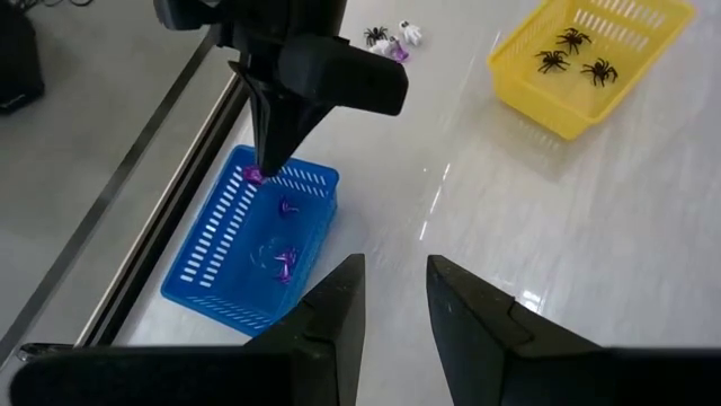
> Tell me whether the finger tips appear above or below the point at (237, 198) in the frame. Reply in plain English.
The finger tips appear below the point at (237, 198) in the frame.
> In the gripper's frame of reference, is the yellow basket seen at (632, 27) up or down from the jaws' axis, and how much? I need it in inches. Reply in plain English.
The up/down move of the end effector in its own frame that lines it up with the yellow basket seen at (632, 27) is 3.9 inches up.
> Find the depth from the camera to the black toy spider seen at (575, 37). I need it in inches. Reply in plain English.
In camera coordinates, the black toy spider seen at (575, 37) has a depth of 15.2 inches.
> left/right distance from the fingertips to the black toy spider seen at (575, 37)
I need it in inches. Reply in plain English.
The horizontal offset in the image from the tool tip to the black toy spider seen at (575, 37) is 8.4 inches to the right.
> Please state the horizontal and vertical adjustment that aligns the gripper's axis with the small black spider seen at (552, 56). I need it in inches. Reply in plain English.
The horizontal and vertical correction to target the small black spider seen at (552, 56) is 7.4 inches to the right and 2.9 inches up.
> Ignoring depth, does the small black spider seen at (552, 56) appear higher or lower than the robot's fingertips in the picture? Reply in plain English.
The small black spider seen at (552, 56) is higher in the picture.
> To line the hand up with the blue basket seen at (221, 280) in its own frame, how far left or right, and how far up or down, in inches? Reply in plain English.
The sideways and vertical offset from the gripper's axis to the blue basket seen at (221, 280) is 5.9 inches to the left and 5.3 inches down.
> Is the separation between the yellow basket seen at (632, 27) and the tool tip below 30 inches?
yes
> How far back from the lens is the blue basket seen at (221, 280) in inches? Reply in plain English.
The range from the camera to the blue basket seen at (221, 280) is 14.1 inches.
